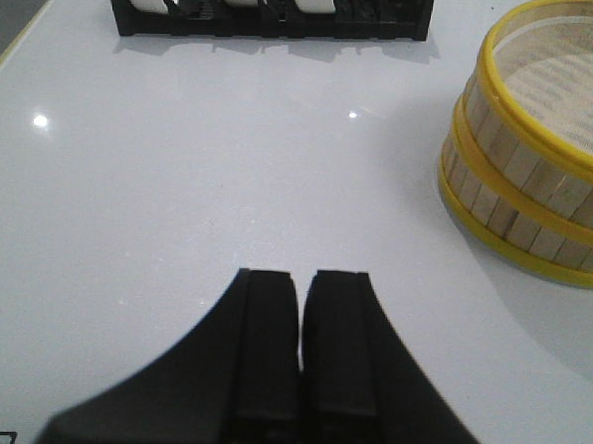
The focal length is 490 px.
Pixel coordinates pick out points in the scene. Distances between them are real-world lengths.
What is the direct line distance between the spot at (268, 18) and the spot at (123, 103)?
8.6 inches
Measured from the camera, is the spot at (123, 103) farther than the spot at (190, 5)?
No
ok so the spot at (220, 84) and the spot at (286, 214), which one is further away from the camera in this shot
The spot at (220, 84)
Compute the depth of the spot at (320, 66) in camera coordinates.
23.0 inches
